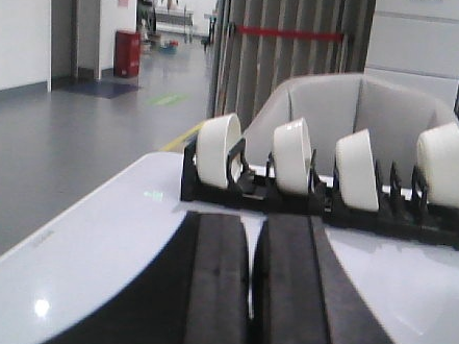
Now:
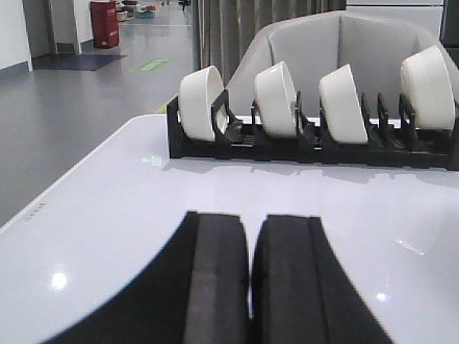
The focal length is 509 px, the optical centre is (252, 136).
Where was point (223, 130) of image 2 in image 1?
[235, 179]
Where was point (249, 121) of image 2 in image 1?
[262, 173]
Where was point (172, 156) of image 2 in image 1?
[182, 199]
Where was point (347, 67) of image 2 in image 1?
[365, 132]
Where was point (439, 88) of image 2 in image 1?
[454, 165]
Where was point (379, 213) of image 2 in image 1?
[383, 285]
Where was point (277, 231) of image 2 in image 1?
on the gripper
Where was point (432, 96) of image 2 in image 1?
[446, 173]
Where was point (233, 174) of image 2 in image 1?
hidden
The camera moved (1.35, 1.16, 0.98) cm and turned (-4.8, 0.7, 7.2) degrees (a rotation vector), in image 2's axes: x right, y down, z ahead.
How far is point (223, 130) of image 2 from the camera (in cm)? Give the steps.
Same point in image 1: (235, 179)
Lens distortion: small
Corrected for the turn = (235, 179) rotated by (4.8, -0.7, -7.2) degrees = (232, 139)
Shift in x = 232 - 223 = 9 px, too small to triangulate
Depth ~ 75.2 cm
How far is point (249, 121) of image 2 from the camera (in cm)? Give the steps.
Same point in image 1: (262, 173)
Lens distortion: small
Corrected for the turn = (262, 173) rotated by (4.8, -0.7, -7.2) degrees = (258, 129)
Shift in x = 258 - 249 = 9 px, too small to triangulate
Depth ~ 88.0 cm
